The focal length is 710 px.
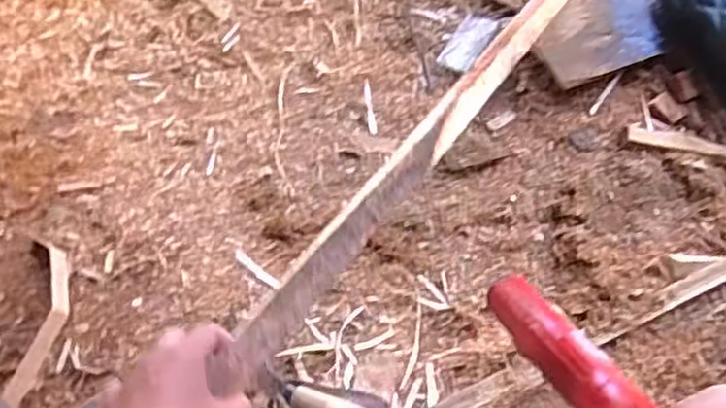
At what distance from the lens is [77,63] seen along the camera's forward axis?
0.90 m

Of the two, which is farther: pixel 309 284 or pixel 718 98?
pixel 718 98

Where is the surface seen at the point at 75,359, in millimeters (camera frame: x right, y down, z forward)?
(-281, 154, 740)

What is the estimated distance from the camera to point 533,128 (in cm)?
83.4

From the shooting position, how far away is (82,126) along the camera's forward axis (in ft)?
2.86

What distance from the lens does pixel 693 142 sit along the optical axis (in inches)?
31.08

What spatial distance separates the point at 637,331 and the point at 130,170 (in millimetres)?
584

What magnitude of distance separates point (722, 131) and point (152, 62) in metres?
0.70

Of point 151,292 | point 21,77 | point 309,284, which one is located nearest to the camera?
point 309,284

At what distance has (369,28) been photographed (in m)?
0.93

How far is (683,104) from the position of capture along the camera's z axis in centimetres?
82.0

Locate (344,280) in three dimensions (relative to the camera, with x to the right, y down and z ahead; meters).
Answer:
(-0.018, 0.081, 0.764)

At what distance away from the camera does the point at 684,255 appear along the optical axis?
73.6 centimetres

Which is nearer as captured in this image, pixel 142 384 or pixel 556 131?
pixel 142 384

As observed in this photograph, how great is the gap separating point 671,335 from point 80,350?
593 millimetres

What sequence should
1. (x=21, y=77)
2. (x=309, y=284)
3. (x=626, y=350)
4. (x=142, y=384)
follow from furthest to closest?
(x=21, y=77), (x=626, y=350), (x=309, y=284), (x=142, y=384)

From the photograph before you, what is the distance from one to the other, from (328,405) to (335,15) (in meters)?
0.52

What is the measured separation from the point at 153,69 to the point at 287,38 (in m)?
0.17

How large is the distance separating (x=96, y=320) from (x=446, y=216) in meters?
0.38

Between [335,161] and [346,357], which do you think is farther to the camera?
[335,161]

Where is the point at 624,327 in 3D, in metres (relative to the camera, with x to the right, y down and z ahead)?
(0.262, 0.124, 0.688)

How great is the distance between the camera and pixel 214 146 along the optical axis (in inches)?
33.76

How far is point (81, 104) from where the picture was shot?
0.88 m
